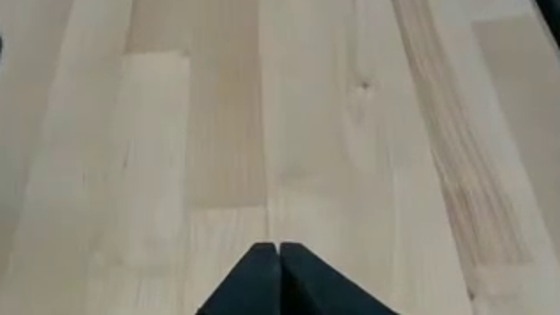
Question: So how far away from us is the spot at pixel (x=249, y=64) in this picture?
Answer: Approx. 384 mm.

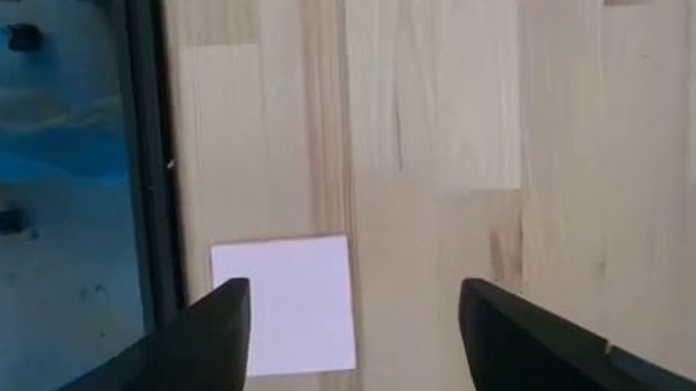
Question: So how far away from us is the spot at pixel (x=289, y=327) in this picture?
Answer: Approx. 284 mm.

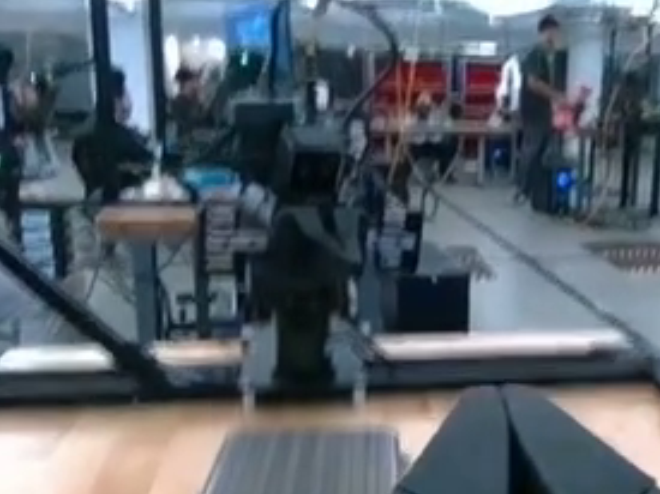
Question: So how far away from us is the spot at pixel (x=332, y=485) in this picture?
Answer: Approx. 587 mm.

